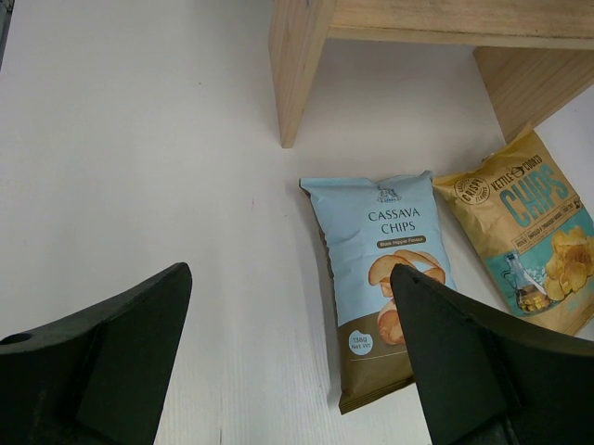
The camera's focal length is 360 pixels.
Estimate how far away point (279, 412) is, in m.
0.409
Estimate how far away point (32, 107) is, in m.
0.481
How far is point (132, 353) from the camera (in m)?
0.094
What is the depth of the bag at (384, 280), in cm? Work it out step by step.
Physical span: about 25.1 cm
Edge pixels: (367, 179), (403, 385)
Apparent span = sqrt((403 - 367)^2 + (385 - 179)^2) = 209 px
Distance from the camera = focal length * physical span / apparent span = 360 * 25.1 / 209 = 43.2 cm
